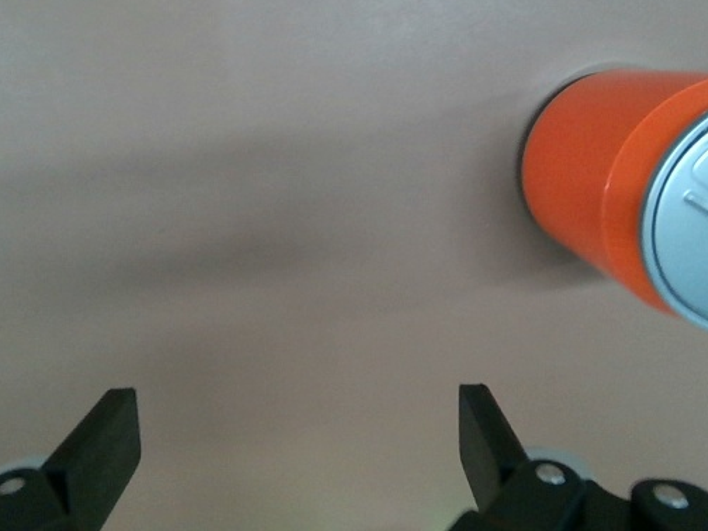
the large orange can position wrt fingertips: 212mm right, 56mm up, 183mm forward
